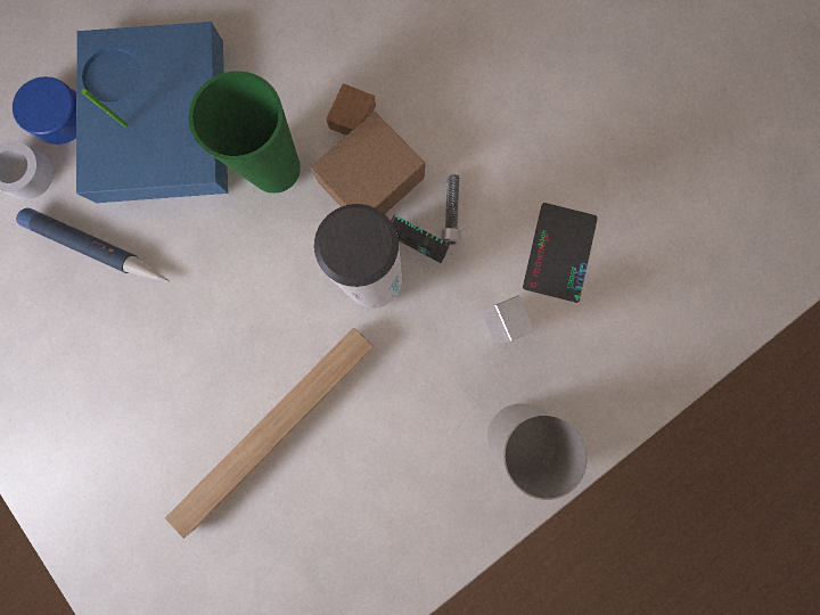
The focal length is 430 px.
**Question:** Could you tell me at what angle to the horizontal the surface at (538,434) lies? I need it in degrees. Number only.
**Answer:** 0

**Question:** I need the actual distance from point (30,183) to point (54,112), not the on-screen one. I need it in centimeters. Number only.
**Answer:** 6.9

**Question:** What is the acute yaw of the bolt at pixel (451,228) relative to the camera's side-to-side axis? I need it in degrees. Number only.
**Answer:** 87

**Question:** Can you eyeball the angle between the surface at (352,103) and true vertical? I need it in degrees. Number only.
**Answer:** 90

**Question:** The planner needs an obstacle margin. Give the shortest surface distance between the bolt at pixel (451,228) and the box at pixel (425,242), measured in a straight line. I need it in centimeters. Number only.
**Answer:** 0.4

